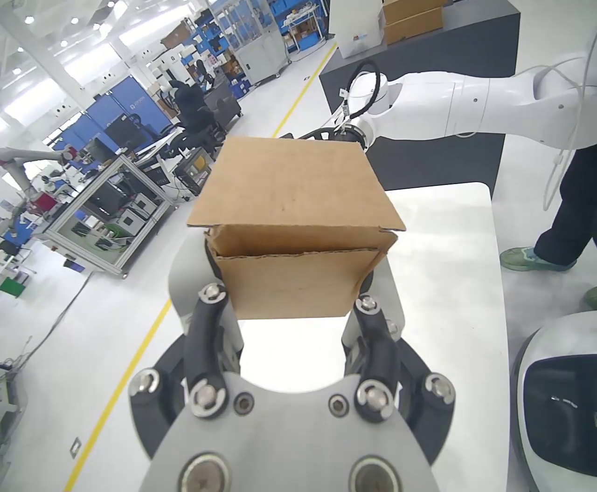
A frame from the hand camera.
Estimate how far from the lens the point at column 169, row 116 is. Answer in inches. 272.5
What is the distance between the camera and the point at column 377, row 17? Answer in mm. 821
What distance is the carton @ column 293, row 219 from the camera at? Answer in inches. 3.8
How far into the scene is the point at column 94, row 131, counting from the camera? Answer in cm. 561.4
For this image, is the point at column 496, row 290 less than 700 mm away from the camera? Yep
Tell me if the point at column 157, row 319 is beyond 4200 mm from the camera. Nope
